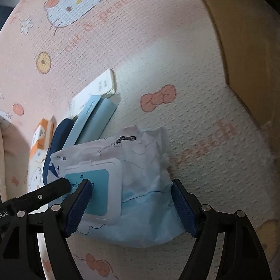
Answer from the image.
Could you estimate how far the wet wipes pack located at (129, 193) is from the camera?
9.9 cm.
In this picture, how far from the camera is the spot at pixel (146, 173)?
10.3 cm.
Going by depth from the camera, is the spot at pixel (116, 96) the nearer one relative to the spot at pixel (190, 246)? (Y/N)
N.
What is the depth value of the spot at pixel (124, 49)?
23.7 cm.
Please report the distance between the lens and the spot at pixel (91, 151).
12.9 cm.
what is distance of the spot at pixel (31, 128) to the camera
38.7 cm.
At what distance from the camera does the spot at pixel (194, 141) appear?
13.3 cm.
